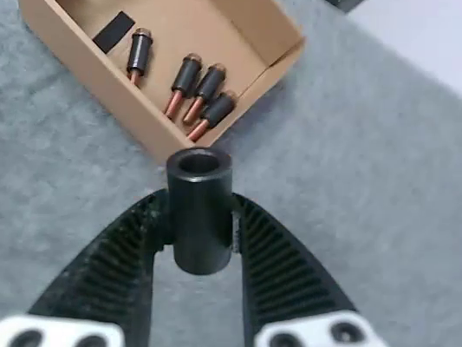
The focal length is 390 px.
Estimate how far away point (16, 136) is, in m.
0.329
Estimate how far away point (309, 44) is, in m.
0.497
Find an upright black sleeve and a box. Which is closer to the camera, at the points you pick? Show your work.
Upright black sleeve: pixel (202, 207), depth ≈ 11.9 cm
Box: pixel (67, 42), depth ≈ 31.1 cm
Depths: 11.9 < 31.1
Closer to the camera: upright black sleeve
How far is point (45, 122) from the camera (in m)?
0.341
